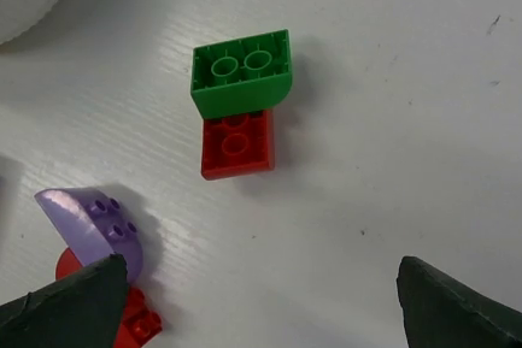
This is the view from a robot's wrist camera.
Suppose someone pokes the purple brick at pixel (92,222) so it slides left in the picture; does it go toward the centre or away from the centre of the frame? away from the centre
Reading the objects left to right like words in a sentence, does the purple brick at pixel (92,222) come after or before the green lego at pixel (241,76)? before
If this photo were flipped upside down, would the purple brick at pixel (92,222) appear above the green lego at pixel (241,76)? yes
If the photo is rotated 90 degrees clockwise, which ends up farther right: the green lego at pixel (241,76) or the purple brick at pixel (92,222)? the green lego
